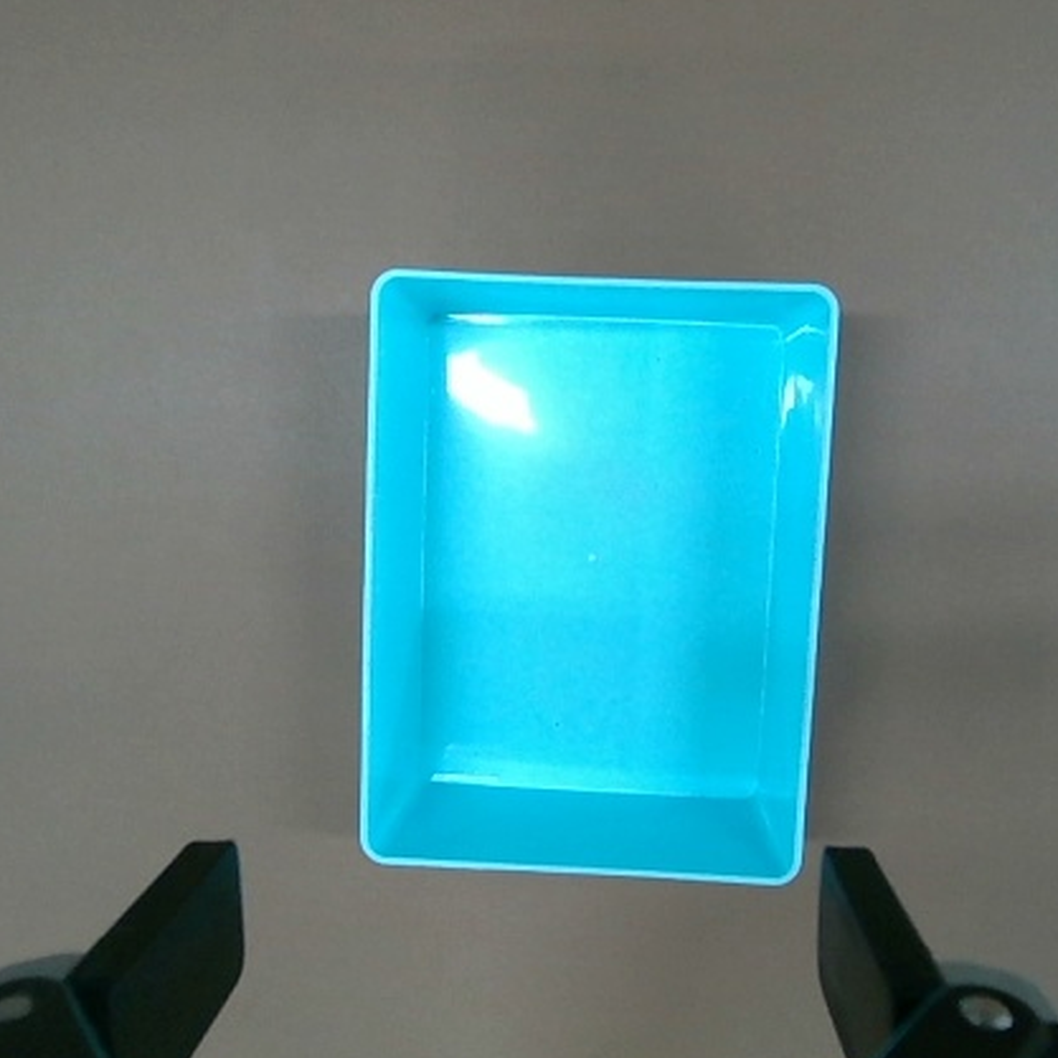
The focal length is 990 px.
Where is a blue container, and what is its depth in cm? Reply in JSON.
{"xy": [602, 450], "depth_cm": 61.3}
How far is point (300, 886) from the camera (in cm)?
64.4
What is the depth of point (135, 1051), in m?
0.119
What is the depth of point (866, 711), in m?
0.625
